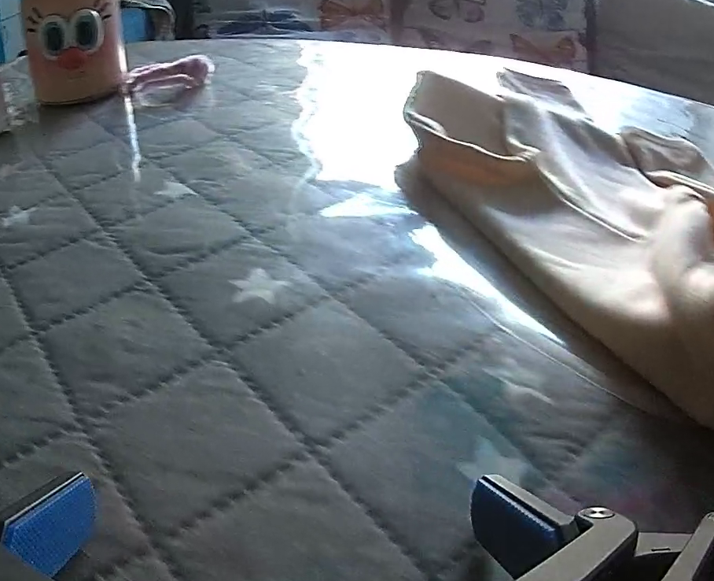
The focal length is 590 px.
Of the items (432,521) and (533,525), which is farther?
(432,521)

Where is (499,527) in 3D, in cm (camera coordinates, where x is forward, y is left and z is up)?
(12.6, -3.4, -5.4)

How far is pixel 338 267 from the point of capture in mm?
251

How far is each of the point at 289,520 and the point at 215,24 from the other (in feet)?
5.608

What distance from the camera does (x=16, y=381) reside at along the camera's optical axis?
0.182 meters

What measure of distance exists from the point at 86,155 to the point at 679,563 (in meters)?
0.364

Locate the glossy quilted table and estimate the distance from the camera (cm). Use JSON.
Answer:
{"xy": [154, 349], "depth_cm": 20.2}

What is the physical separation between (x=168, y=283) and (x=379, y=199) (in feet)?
0.400

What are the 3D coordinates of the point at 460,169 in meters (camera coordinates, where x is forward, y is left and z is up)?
(0.315, -0.057, 0.066)

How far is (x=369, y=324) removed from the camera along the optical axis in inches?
8.76

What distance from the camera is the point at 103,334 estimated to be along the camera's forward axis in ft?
0.676

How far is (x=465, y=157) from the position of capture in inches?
12.33

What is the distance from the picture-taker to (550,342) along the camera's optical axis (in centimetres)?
22.3

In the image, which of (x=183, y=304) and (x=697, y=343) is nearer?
(x=697, y=343)

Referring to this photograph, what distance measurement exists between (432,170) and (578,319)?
130 mm

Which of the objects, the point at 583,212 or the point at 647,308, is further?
the point at 583,212

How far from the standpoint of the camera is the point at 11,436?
6.40 inches

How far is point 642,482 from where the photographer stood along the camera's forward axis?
6.67 inches
